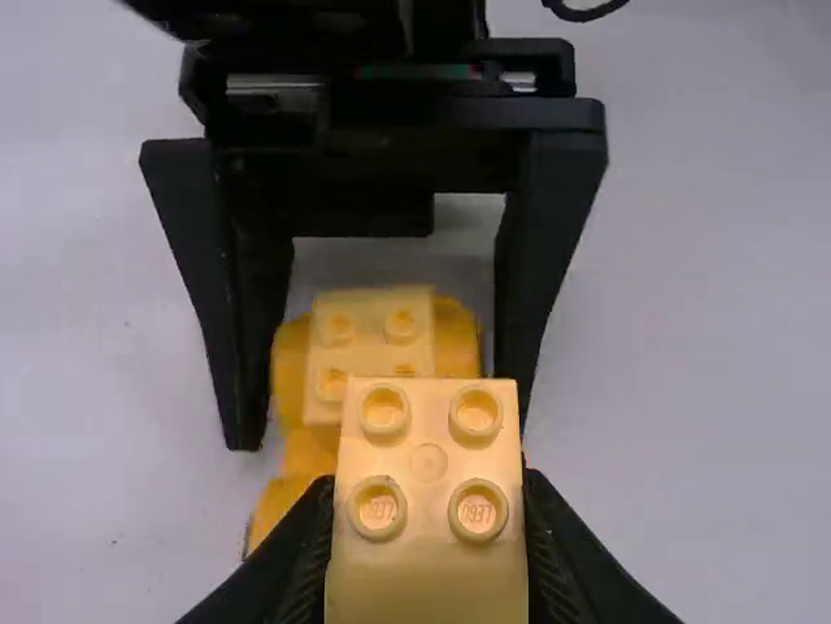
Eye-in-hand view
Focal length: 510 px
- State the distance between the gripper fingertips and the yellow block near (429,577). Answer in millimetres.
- Looks like 18 millimetres.
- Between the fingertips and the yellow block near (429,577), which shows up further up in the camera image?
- In the camera image, the fingertips appear further up.
